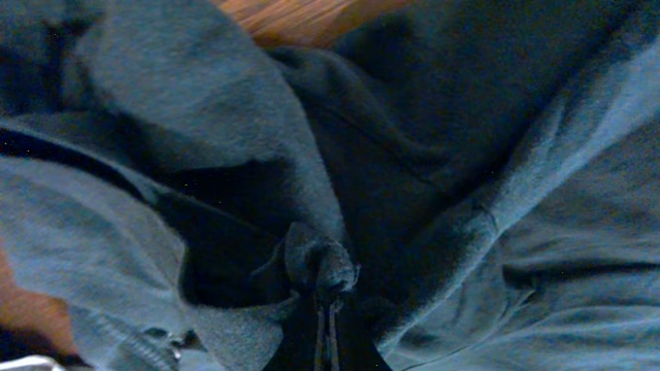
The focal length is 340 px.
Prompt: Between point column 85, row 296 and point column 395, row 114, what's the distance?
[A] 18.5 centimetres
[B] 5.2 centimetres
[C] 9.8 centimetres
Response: [A] 18.5 centimetres

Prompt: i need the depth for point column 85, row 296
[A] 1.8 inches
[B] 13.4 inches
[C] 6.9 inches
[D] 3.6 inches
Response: [C] 6.9 inches

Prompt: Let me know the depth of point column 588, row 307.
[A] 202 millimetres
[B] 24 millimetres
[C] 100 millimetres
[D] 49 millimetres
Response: [A] 202 millimetres

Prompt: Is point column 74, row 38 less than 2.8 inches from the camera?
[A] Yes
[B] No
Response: [B] No

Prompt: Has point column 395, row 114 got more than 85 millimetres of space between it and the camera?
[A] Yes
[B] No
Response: [A] Yes

